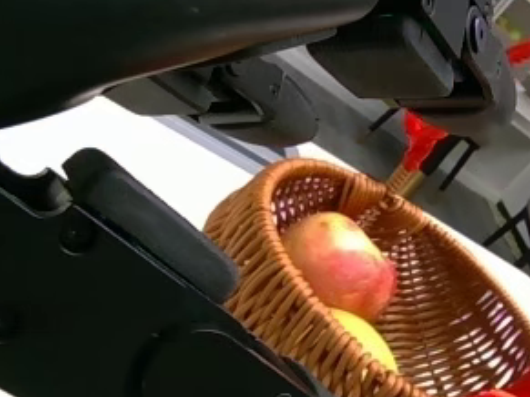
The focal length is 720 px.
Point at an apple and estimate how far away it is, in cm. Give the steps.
Pixel: (346, 270)
Edges: (301, 221), (382, 310)
Size in the image = √((382 - 301)² + (310 - 221)²) = 120 px
True size ≈ 5.7 cm
Depth = focal length × true size / size in the image = 720 × 5.7 / 120 = 34.2 cm
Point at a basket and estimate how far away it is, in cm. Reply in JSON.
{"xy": [459, 339], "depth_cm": 41.4}
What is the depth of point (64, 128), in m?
0.419
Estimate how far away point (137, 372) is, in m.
0.089
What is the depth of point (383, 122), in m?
3.832
